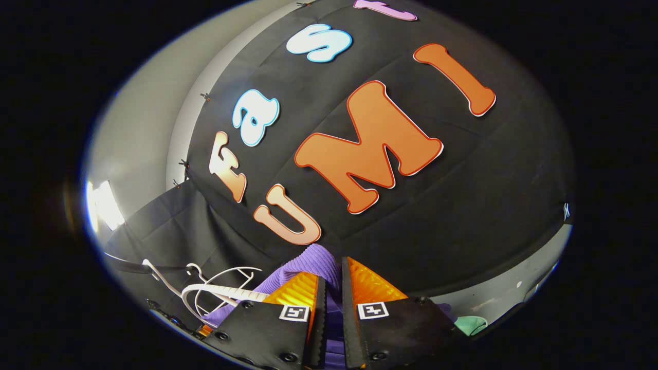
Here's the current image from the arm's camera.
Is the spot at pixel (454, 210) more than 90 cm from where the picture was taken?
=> No.
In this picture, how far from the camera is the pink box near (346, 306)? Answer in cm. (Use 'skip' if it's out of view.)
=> skip
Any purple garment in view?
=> Yes.
